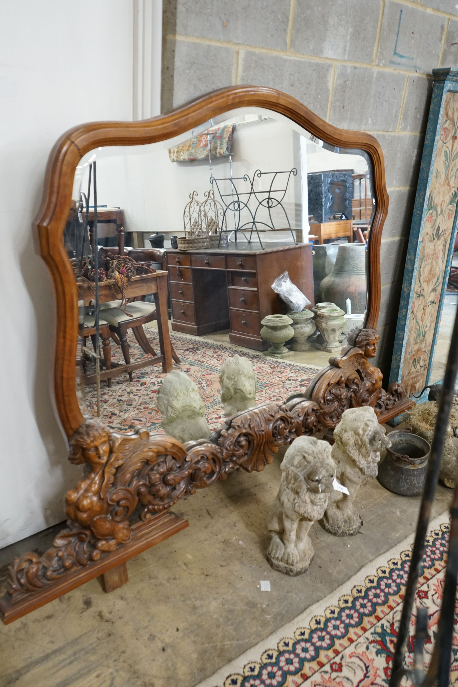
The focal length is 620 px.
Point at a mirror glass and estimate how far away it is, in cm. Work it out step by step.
Location: (214, 259)
Opposite edges: (77, 355), (365, 154)
Span in pixels = sqrt((365 - 77)^2 + (355 - 154)^2) = 351 px
Real span ≈ 124.8 cm
Distance from the camera = focal length * real span / span in pixels = 620 * 124.8 / 351 = 220.4 cm
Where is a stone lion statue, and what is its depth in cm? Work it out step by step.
Location: (299, 503)
Opposite edges: (284, 572), (314, 439)
Span in pixels = sqrt((314 - 284)^2 + (572 - 439)^2) = 136 px
Real span ≈ 45.4 cm
Distance from the camera = focal length * real span / span in pixels = 620 * 45.4 / 136 = 207.0 cm
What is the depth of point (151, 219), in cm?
209.1
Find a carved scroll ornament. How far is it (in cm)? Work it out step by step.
Location: (191, 464)
Opposite edges: (9, 568), (377, 370)
Span in pixels = sqrt((377 - 9)^2 + (568 - 370)^2) = 418 px
Real span ≈ 138.5 cm
Distance from the camera = focal length * real span / span in pixels = 620 * 138.5 / 418 = 205.4 cm
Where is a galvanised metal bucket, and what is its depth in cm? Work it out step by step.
Location: (404, 463)
Opposite edges: (401, 495), (409, 427)
Span in pixels = sqrt((409 - 401)^2 + (495 - 427)^2) = 68 px
Real span ≈ 27.8 cm
Distance from the camera = focal length * real span / span in pixels = 620 * 27.8 / 68 = 253.5 cm
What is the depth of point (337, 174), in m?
2.459
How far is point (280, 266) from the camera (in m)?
2.380
